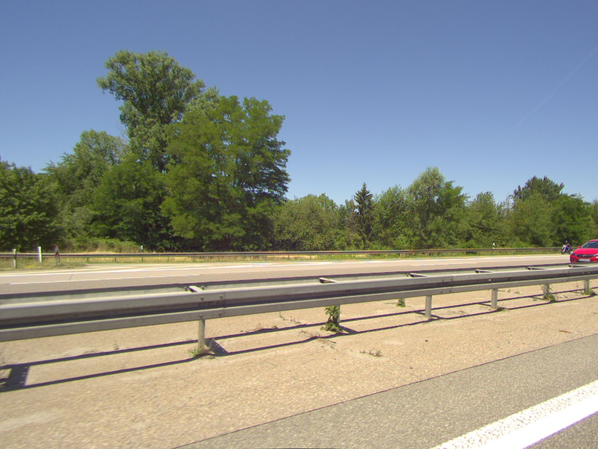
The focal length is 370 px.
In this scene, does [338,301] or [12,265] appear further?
[12,265]

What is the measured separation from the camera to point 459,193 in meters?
44.1

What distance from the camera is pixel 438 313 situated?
6554 mm

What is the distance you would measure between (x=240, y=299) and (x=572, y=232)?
6735 centimetres

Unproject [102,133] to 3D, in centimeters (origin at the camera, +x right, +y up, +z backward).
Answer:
(-3562, 1587, -6755)

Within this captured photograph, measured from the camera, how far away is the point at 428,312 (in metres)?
6.54

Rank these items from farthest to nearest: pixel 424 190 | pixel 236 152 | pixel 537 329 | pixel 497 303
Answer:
1. pixel 424 190
2. pixel 236 152
3. pixel 497 303
4. pixel 537 329

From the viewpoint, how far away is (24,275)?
13834 millimetres

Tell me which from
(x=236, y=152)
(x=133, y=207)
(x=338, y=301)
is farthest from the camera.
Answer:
(x=133, y=207)

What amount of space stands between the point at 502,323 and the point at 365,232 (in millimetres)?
72491

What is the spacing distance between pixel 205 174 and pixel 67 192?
90.0ft

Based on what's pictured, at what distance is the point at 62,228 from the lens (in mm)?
35232

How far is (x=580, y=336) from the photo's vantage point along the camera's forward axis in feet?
17.3

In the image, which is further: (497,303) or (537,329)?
(497,303)

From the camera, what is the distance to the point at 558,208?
2207 inches

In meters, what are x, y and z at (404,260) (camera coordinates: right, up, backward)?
(6.41, -2.12, -22.15)

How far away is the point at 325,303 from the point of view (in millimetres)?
5006

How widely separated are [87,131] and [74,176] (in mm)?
14210

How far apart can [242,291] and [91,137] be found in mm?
75410

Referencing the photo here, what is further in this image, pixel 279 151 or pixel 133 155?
pixel 133 155

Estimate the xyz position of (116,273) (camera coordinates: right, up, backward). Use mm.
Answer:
(-7079, -1817, -14391)

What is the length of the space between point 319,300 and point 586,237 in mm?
70028

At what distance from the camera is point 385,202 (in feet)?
135
